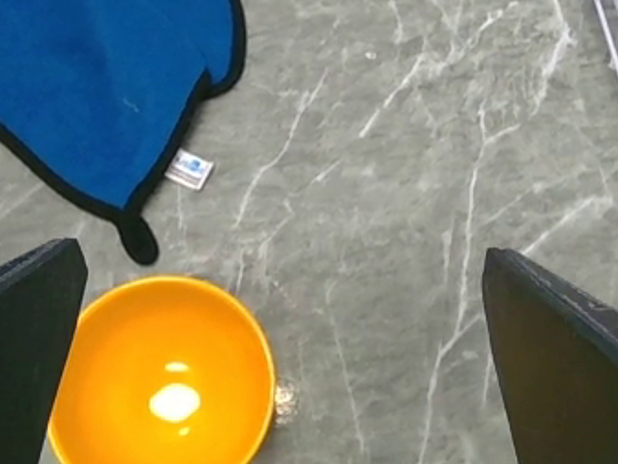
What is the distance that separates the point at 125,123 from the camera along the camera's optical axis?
46.0cm

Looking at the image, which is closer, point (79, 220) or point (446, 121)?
point (79, 220)

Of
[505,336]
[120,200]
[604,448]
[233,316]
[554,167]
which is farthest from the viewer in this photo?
[554,167]

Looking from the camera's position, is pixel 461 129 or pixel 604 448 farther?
pixel 461 129

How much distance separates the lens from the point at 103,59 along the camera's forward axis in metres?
0.470

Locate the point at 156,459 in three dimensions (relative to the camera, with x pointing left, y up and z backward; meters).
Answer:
(0.077, -0.115, -0.374)

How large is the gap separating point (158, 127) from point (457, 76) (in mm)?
209

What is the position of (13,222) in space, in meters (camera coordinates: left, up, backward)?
(0.183, 0.006, -0.444)

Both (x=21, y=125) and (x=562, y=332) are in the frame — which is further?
(x=21, y=125)

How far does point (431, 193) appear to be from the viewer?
46.2 centimetres

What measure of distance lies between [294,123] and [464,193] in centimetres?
12.1

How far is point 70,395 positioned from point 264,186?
0.567 feet

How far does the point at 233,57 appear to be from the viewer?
0.489 m

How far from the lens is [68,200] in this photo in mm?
450

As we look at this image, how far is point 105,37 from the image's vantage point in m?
0.458

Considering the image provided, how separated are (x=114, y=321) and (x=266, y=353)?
82mm

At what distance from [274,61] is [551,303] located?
0.412 metres

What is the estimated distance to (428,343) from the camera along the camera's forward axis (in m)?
0.426

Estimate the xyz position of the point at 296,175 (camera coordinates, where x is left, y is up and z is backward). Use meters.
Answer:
(0.008, 0.037, -0.464)

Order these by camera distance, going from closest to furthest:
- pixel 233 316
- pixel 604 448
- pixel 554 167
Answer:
pixel 604 448 → pixel 233 316 → pixel 554 167

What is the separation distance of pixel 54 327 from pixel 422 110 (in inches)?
15.17

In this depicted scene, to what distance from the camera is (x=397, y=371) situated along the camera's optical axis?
420 millimetres

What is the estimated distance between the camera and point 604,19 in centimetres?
51.4
